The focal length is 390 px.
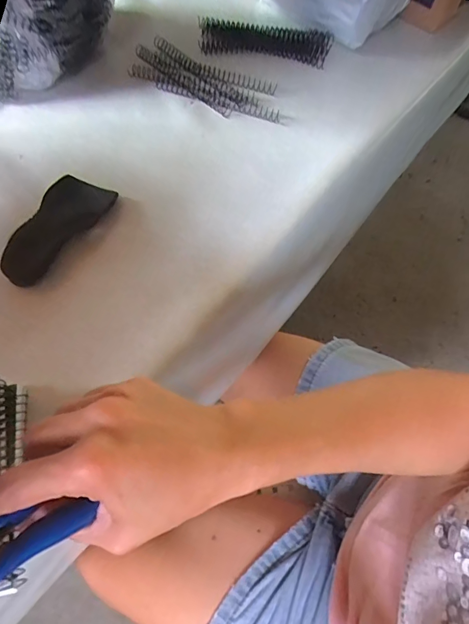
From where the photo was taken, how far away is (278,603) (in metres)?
0.353

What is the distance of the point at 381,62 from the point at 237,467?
1.776ft

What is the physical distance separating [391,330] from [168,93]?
0.961 meters

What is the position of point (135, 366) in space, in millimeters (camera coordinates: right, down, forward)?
(-77, 43, 306)

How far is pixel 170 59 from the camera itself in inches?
17.53

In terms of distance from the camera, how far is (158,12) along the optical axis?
51.8cm

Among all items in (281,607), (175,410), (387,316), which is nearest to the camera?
(175,410)

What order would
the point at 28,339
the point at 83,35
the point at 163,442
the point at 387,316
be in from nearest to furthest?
1. the point at 163,442
2. the point at 28,339
3. the point at 83,35
4. the point at 387,316

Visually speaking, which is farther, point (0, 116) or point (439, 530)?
point (0, 116)

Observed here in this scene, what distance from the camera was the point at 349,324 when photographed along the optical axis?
1183 millimetres

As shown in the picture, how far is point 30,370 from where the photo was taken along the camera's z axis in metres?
0.302

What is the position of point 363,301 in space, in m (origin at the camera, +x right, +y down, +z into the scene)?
(0.402, -0.033, 1.224)

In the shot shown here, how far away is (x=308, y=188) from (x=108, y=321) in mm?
224

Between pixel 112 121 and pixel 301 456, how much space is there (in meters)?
0.386

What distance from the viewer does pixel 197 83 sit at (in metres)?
0.432

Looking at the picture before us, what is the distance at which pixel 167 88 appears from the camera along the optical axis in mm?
429

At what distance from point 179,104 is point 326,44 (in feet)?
0.608

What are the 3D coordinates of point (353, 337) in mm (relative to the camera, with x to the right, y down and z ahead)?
(365, 78, 1208)

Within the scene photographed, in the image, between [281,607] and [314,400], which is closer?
[314,400]

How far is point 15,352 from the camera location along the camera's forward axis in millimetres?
307

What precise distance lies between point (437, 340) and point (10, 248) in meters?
1.185

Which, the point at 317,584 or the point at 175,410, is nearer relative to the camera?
the point at 175,410

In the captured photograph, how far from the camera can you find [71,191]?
1.188ft
